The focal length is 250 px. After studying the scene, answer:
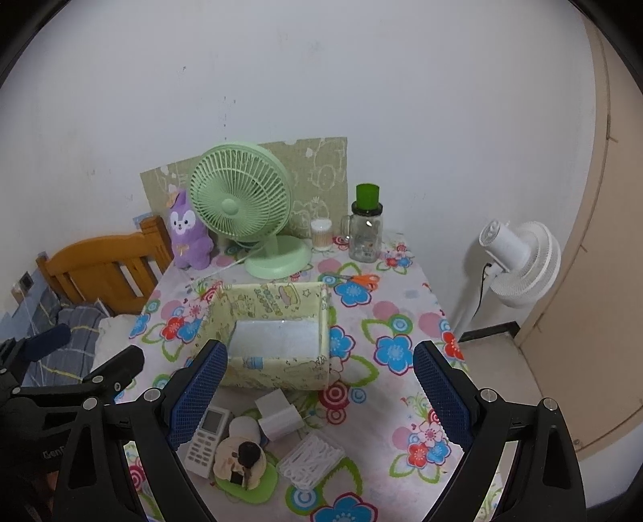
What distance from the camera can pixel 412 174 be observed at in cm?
60.9

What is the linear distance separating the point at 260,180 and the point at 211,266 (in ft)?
1.146

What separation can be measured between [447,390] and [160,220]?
804 millimetres

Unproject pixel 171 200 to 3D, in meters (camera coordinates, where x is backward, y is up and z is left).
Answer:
(-0.581, 0.208, 0.415)

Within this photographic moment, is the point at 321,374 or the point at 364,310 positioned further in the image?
the point at 364,310

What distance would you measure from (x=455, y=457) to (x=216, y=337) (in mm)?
426

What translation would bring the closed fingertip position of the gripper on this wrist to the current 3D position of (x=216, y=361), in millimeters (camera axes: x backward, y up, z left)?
(30, -2, 48)

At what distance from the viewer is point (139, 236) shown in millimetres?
633

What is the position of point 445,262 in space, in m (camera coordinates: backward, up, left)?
(-0.807, 0.044, -0.449)

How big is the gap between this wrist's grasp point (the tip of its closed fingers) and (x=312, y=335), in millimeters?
320

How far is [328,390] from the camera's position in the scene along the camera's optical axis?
0.363 metres

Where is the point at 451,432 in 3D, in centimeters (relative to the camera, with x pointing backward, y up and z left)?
(-6.8, -5.8, -4.8)

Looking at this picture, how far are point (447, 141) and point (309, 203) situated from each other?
432mm

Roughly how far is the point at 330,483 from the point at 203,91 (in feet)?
2.671

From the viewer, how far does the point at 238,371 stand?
31.9 centimetres

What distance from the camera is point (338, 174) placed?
61.0 cm

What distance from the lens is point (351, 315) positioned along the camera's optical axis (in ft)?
1.581

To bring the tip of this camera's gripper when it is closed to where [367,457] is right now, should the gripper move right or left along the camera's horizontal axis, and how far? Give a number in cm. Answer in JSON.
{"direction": "right", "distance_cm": 6.5}

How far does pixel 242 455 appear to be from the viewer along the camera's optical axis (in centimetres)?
25.5

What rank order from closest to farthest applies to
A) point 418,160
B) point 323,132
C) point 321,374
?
1. point 321,374
2. point 323,132
3. point 418,160

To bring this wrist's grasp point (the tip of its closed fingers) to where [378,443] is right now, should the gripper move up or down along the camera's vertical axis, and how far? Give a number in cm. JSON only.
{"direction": "down", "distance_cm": 20.4}

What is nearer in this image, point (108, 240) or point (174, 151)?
point (174, 151)

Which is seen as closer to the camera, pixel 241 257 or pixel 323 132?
pixel 323 132

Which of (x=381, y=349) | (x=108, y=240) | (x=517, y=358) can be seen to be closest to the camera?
(x=381, y=349)

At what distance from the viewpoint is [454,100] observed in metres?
0.465

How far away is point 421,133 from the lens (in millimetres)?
535

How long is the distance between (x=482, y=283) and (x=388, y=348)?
0.479m
